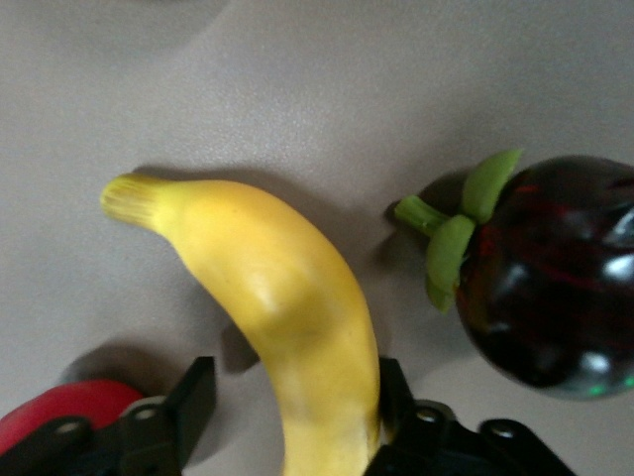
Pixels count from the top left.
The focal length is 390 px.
(1) How far does the surface at (460,166) lie from the point of view of this shot?
A) 223mm
B) 124mm
C) 69mm
D) 401mm
Solution: B
(2) How far is it from the surface at (202,78) over to the surface at (61,404)?
A) 77mm
B) 125mm
Solution: B
(3) Tell me which of the surface at (377,218) and the surface at (506,449) is more distant from the lens.
A) the surface at (377,218)
B) the surface at (506,449)
Solution: A
(4) What's the depth to the surface at (61,404)?
A) 1129mm
B) 559mm
C) 137mm
D) 277mm
Solution: C
(5) Is the surface at (189,190) out past 47mm from the camera?
A) No
B) Yes
Solution: B
